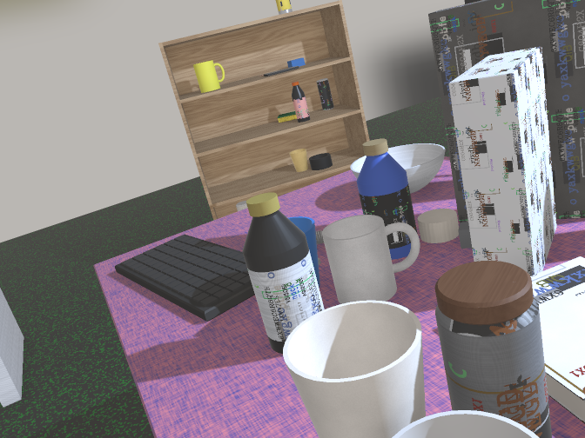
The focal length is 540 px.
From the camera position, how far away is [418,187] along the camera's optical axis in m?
0.87

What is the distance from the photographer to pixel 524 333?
0.31 metres

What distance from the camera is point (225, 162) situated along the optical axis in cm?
246.9

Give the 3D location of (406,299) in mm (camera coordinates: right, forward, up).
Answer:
(124, 576, -87)

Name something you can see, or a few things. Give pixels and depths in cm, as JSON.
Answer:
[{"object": "bottle", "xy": [386, 194], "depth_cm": 64.7}, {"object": "cap", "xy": [438, 225], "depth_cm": 67.9}, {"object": "box", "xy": [506, 158], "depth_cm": 49.0}]

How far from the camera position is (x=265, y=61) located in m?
2.38

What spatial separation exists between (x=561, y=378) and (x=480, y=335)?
0.12 m

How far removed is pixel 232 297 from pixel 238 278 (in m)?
0.04

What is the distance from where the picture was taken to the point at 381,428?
31.0cm

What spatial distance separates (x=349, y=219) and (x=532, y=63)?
0.824 feet

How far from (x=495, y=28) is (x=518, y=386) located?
451 millimetres

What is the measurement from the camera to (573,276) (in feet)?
1.63

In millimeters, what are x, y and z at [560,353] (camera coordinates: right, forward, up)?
(205, 403, -103)

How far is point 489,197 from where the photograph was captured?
0.51 meters

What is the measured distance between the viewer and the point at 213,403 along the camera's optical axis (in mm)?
491
